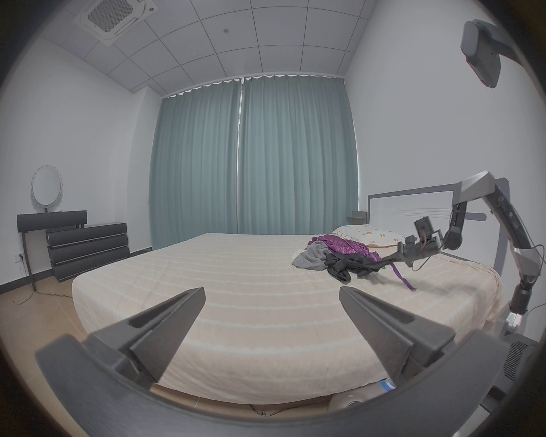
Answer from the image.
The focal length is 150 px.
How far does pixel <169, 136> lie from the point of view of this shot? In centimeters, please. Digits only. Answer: 199
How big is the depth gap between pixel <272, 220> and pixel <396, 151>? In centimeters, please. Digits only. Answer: 93
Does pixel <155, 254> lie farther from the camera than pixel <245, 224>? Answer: No
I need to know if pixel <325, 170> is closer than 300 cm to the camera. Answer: Yes
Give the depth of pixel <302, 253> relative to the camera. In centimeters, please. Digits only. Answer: 77
